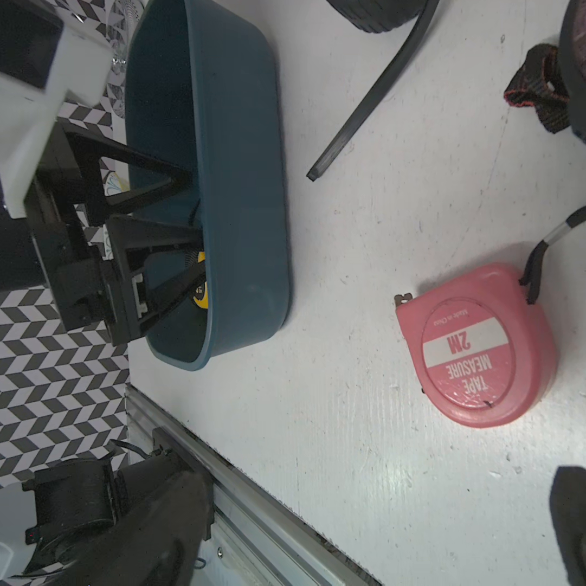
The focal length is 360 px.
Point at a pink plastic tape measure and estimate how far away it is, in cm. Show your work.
Location: (481, 343)
Opposite edges: (416, 371), (549, 326)
Apparent span = sqrt((549 - 416)**2 + (371 - 326)**2) = 140 px
Physical span ~ 5.5 cm
Distance from the camera = focal length * physical span / apparent span = 360 * 5.5 / 140 = 14.1 cm
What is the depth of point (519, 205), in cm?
14.5
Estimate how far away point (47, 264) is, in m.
0.194
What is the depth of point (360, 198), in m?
0.205
